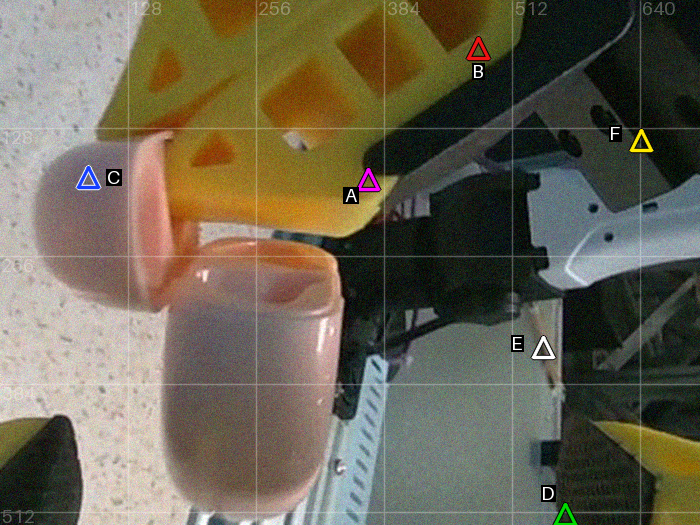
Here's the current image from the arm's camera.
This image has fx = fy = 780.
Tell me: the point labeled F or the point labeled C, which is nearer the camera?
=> point labeled C
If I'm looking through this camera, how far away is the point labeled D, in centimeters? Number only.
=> 9.8
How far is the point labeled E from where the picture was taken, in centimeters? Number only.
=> 95.5
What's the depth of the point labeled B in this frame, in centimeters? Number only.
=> 9.7
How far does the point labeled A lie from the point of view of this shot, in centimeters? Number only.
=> 10.0
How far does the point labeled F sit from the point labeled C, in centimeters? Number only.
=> 9.5
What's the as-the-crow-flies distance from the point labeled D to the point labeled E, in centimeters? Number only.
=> 88.3
